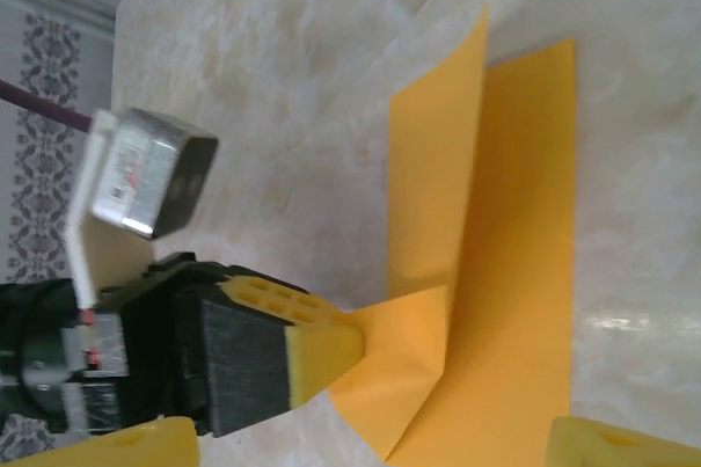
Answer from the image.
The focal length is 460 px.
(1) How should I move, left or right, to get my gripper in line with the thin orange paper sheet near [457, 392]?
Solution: right
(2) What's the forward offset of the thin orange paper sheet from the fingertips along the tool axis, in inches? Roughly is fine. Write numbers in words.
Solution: four inches
